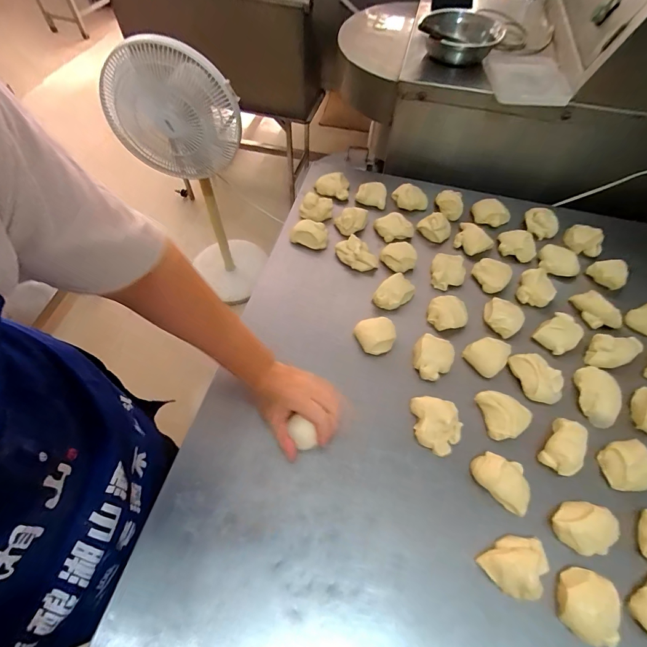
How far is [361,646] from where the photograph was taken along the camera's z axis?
0.387 m

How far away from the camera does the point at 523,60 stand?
2.437 ft

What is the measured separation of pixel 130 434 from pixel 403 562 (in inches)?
16.97

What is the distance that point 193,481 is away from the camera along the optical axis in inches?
18.31

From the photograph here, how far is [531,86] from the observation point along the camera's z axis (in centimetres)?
64.8

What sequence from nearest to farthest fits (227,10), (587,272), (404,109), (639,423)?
(639,423), (587,272), (404,109), (227,10)

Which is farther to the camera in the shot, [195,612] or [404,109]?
[404,109]

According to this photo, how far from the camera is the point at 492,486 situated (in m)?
0.451

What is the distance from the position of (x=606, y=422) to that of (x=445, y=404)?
228mm

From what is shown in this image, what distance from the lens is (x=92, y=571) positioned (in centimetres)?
46.9

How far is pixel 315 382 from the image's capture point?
0.479 metres

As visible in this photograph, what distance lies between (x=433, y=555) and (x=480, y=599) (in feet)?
0.211

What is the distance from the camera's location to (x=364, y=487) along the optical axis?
0.466m

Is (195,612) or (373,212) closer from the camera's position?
(195,612)

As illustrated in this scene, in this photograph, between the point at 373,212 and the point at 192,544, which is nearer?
the point at 192,544

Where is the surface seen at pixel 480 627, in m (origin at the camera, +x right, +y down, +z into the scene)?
(0.175, 0.339, 0.403)

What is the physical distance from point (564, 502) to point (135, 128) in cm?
123.2

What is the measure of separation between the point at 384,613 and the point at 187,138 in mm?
1079

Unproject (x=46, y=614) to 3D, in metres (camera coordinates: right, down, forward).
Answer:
(-0.332, 0.349, 0.432)

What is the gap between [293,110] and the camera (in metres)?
1.428

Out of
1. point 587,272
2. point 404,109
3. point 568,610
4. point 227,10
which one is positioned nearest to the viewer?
point 568,610

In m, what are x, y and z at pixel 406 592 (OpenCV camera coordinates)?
(0.095, 0.307, 0.412)

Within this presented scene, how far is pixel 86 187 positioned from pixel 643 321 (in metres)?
0.790
